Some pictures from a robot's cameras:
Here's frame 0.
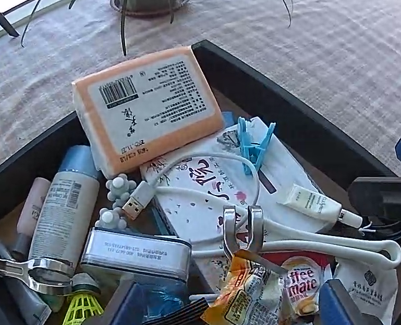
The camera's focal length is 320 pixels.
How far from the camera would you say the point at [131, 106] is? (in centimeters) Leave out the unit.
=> 24.7
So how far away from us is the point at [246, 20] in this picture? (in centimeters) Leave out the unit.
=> 47.0
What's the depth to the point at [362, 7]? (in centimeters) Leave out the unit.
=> 56.6
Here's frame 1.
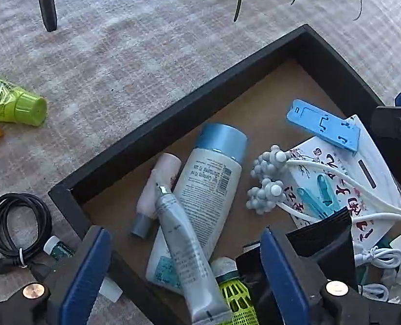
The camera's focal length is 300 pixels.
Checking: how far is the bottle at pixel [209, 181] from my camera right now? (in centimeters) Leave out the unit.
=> 23.0
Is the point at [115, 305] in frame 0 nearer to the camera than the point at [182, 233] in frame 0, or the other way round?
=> point at [115, 305] in frame 0
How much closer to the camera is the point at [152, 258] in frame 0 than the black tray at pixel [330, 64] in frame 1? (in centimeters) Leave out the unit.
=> 12.9
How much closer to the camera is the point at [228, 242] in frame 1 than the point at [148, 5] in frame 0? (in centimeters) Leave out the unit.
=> 20.9
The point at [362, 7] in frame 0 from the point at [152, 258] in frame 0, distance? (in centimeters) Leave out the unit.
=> 66.5
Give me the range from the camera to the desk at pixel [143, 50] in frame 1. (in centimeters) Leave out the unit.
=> 29.9
